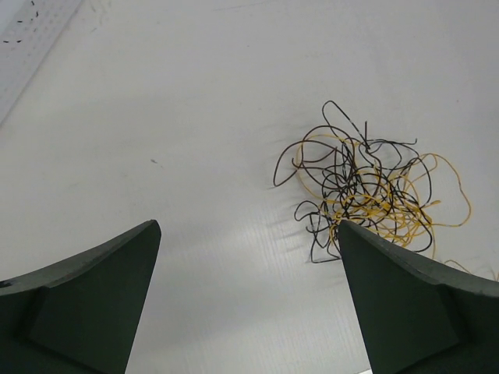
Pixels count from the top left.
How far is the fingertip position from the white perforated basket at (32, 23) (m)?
0.373 meters in a straight line.
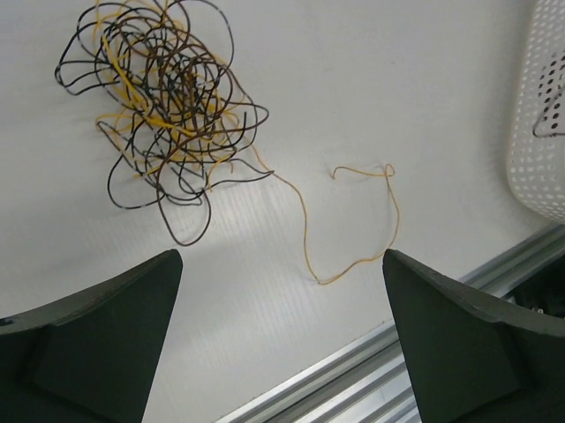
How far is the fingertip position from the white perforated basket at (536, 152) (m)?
0.395 meters in a straight line.
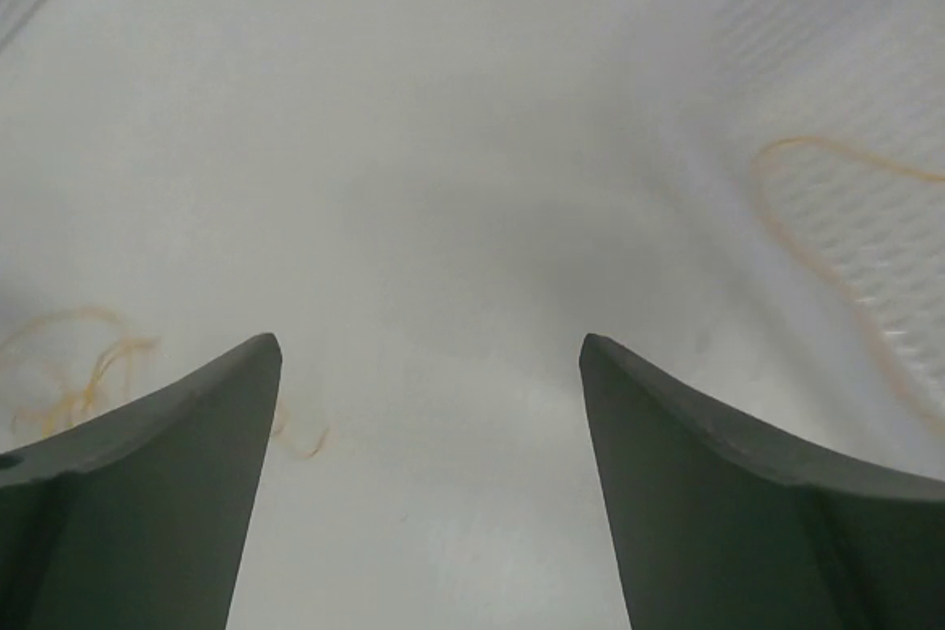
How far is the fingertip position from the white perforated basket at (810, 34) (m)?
0.291 meters in a straight line.
